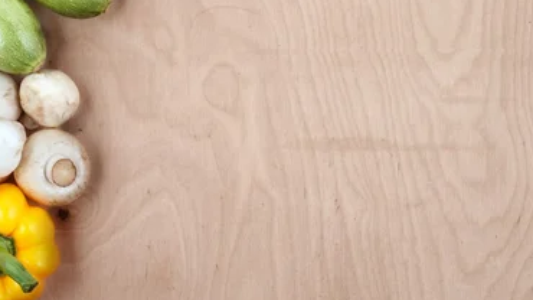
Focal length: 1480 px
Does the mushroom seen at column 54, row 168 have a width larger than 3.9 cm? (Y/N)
Y
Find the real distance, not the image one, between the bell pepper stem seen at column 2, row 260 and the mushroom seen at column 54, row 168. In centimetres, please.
7.3 cm
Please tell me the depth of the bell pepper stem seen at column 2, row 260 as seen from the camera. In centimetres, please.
93.1 cm
